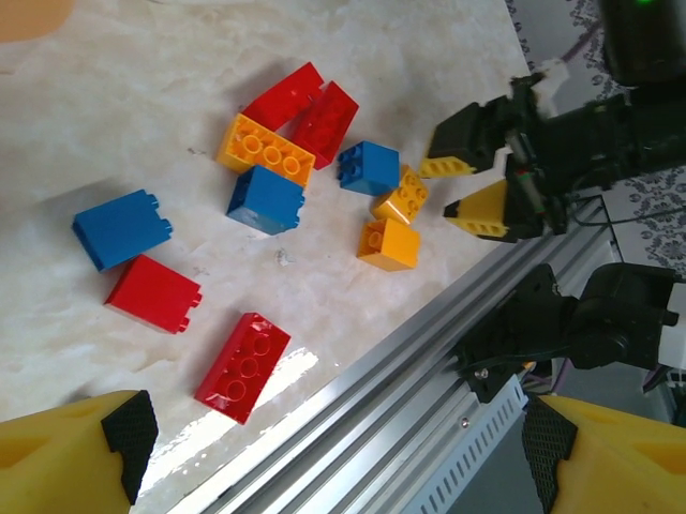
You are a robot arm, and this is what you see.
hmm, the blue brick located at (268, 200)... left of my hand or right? Left.
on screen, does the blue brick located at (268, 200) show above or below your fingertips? Above.
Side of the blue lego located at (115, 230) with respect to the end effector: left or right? Left.
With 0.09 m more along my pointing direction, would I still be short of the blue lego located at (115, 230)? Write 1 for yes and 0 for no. 1
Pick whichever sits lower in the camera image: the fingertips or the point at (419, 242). The fingertips.
